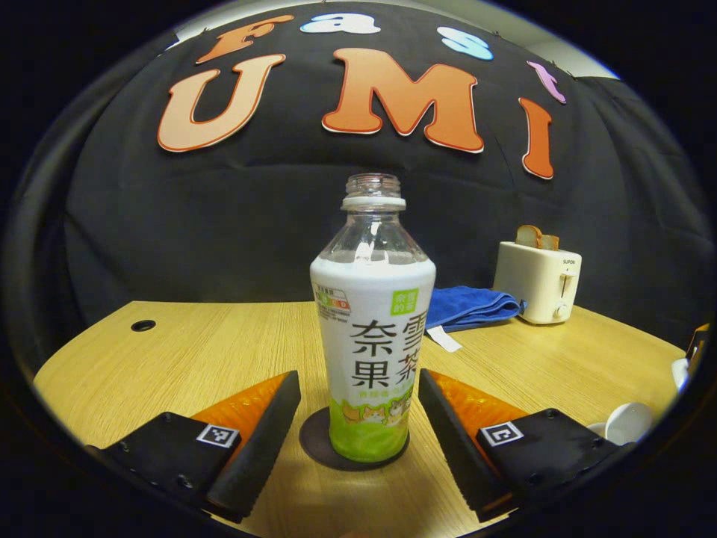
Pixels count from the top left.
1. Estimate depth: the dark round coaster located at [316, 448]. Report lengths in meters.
0.128 meters or so.
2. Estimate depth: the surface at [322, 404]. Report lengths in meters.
0.198 meters or so.
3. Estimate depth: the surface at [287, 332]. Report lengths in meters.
0.353 meters or so.
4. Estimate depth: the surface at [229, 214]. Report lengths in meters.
0.399 meters or so.
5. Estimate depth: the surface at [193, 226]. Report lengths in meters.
0.392 meters or so.
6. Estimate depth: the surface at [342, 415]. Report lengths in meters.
0.116 meters or so.
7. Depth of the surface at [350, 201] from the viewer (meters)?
Looks like 0.105 meters.
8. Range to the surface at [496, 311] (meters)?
The camera is 0.382 meters from the surface at [496, 311].
